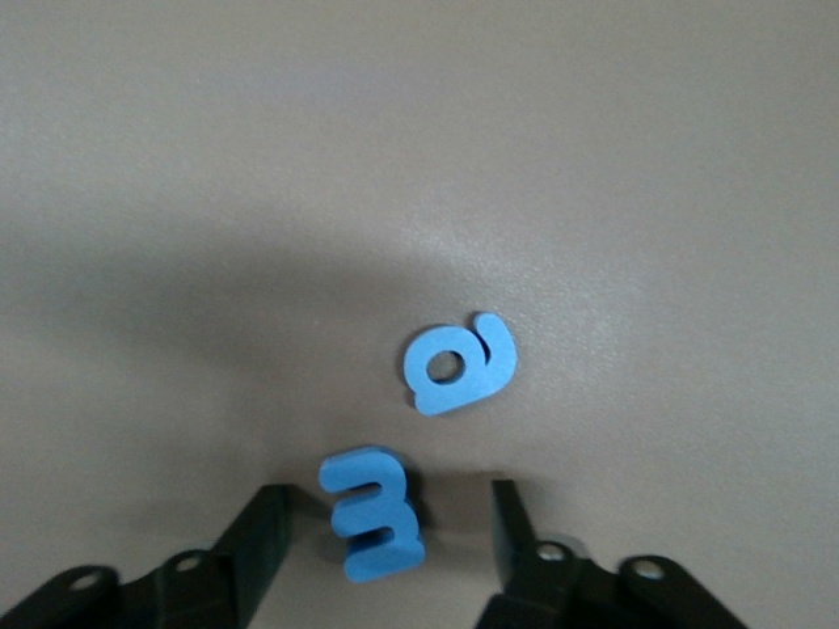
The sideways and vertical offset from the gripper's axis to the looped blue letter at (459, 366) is 2.2cm to the right and 4.6cm up.
